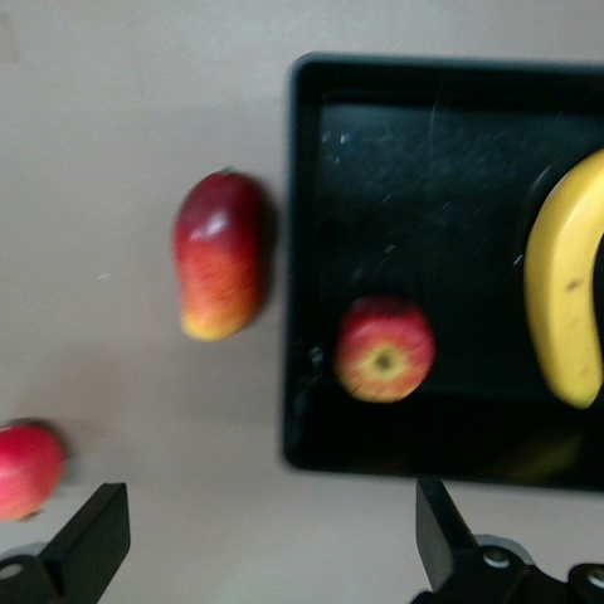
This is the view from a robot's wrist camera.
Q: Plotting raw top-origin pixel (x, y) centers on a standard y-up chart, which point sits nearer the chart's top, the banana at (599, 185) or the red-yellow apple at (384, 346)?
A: The red-yellow apple
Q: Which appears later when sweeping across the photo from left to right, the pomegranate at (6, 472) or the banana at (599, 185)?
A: The banana
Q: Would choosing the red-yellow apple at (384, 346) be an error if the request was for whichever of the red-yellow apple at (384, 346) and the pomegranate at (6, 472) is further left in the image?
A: Yes
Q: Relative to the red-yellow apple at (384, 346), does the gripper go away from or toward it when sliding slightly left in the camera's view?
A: Away from
